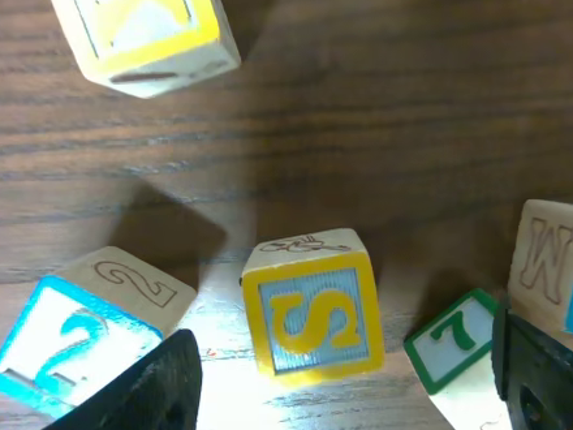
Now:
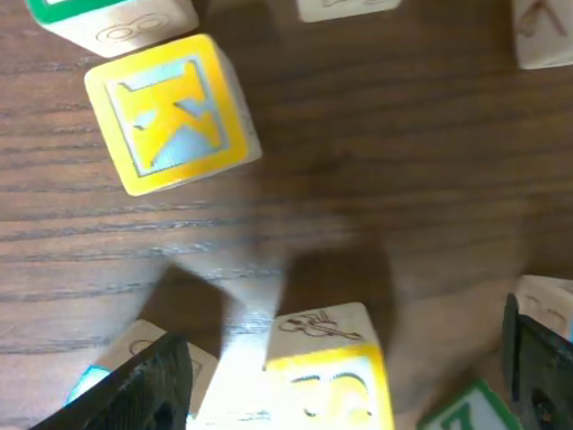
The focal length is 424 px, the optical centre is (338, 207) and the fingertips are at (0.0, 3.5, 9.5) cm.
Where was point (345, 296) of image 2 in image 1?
[333, 221]
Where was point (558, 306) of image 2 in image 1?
[566, 220]
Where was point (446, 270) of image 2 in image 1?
[443, 193]
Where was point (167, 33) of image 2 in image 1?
out of view
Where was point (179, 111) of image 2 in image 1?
out of view
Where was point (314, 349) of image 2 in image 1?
[295, 260]
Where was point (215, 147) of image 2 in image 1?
[182, 25]
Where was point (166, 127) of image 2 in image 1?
[126, 0]
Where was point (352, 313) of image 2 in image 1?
[340, 235]
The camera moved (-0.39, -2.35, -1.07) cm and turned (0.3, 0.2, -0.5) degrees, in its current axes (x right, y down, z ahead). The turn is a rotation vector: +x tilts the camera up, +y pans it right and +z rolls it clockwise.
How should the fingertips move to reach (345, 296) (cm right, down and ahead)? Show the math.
Match in image 1: (333, 221)
Lens distortion: small
Without the rotation = (333, 221) rotated by (-0.3, -0.2, 0.5) degrees = (331, 223)
Parallax in y = 223 − 296 = -73 px
Pixels from centre = 223 − 207 = 16 px
Depth = (focal length × move down − pixels from centre × move ahead) / parallax = (424 × (-2.35) − 16 × (-1.07)) / (-73) = (-996.4 − (-17.12)) / (-73) = -979.28 / (-73) = 13.4 cm
Right of the camera = (x − centre x) × depth / focal length = (345 − 338) × 13.4 / 424 = 0.2 cm
Down from the camera = (y − centre y) × depth / focal length = (296 − 207) × 13.4 / 424 = 2.8 cm
Offset = (right, down, depth) − fingertips = (0.2, 2.8, 13.4) − (0.0, 3.5, 9.5) = (0.2, -0.7, 3.9) cm
Is that point where the fingertips would close? no
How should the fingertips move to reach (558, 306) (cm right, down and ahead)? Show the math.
Match in image 1: (566, 220)
Lens distortion: small
Without the rotation = (566, 220) rotated by (-0.3, -0.2, 0.5) degrees = (564, 224)
Parallax in y = 224 − 306 = -82 px
Pixels from centre = 224 − 207 = 17 px
Depth = (focal length × move down − pixels from centre × move ahead) / parallax = (424 × (-2.35) − 17 × (-1.07)) / (-82) = (-996.4 − (-18.19)) / (-82) = -978.21 / (-82) = 11.9 cm
Right of the camera = (x − centre x) × depth / focal length = (558 − 338) × 11.9 / 424 = 6.2 cm
Down from the camera = (y − centre y) × depth / focal length = (306 − 207) × 11.9 / 424 = 2.8 cm
Offset = (right, down, depth) − fingertips = (6.2, 2.8, 11.9) − (0.0, 3.5, 9.5) = (6.2, -0.7, 2.4) cm
Is that point where the fingertips would close? no
